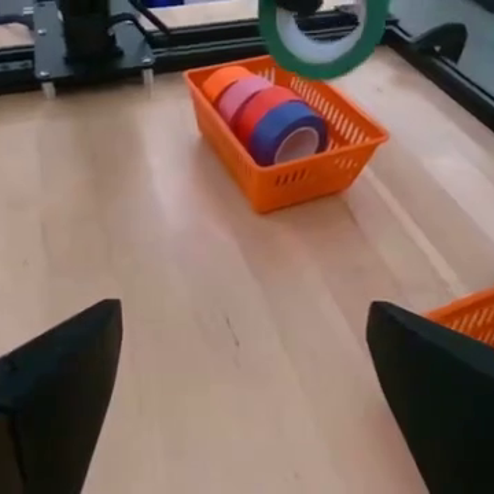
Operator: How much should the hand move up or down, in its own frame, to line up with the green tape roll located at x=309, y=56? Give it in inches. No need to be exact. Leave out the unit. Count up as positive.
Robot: 3
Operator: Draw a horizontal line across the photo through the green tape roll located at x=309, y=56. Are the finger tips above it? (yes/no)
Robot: no
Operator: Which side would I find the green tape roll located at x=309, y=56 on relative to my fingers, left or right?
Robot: right
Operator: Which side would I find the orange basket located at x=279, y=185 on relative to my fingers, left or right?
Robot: right
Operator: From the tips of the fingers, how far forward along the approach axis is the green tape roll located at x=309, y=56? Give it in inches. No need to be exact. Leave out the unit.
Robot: 6
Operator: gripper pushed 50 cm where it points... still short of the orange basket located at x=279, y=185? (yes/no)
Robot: no
